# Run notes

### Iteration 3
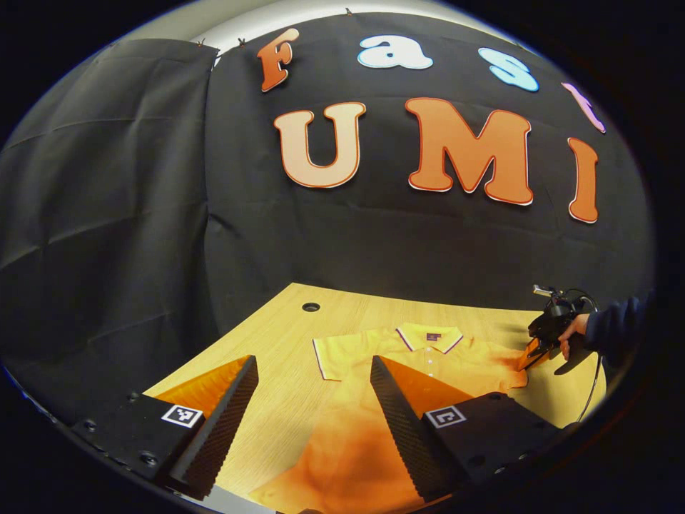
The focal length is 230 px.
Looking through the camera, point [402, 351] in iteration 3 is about forty-eight centimetres away.

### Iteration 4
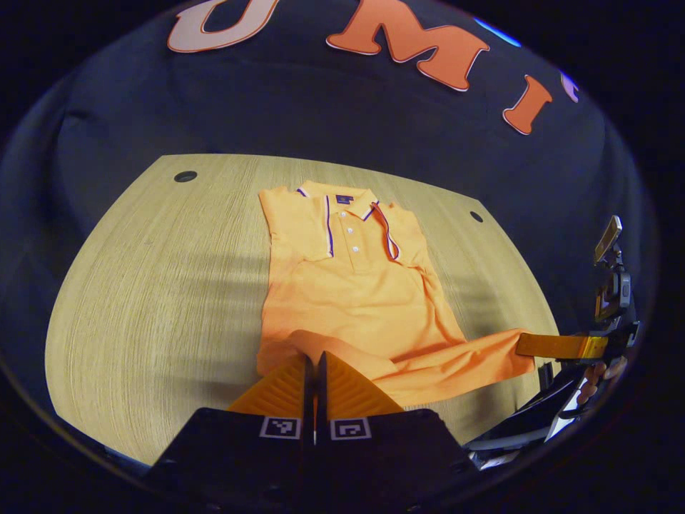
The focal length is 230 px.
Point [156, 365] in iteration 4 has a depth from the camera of sixteen centimetres.
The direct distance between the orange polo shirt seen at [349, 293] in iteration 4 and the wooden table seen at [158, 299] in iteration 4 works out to twenty-six centimetres.
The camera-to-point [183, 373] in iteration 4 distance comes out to seventeen centimetres.
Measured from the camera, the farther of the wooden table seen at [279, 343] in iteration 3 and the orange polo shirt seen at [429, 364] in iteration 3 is the wooden table.
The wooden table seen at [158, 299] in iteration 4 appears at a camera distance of twenty-two centimetres.
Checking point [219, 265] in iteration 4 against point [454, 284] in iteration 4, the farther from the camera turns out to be point [454, 284] in iteration 4.
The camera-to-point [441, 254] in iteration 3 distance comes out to sixty-three centimetres.
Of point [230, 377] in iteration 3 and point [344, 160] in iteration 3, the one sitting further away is point [344, 160] in iteration 3.
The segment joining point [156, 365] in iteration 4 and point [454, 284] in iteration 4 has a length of forty-nine centimetres.
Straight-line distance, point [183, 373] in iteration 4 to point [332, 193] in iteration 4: forty-seven centimetres.
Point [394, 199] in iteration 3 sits sixty centimetres from the camera.
